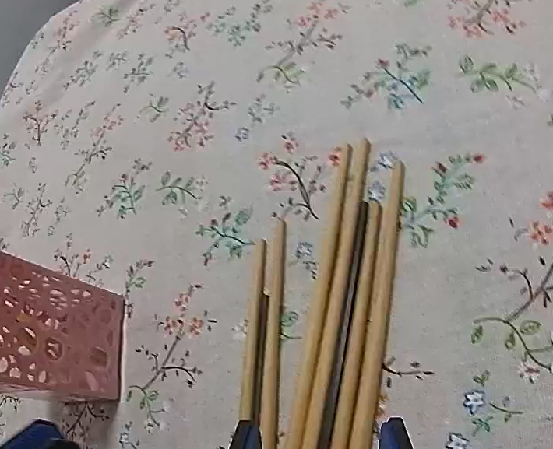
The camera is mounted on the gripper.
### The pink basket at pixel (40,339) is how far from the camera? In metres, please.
0.24 m.

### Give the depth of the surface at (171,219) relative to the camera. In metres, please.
0.30 m.

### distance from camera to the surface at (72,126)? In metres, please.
0.44 m.

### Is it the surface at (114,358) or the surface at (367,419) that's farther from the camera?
The surface at (114,358).

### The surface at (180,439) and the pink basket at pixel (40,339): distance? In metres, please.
0.09 m.

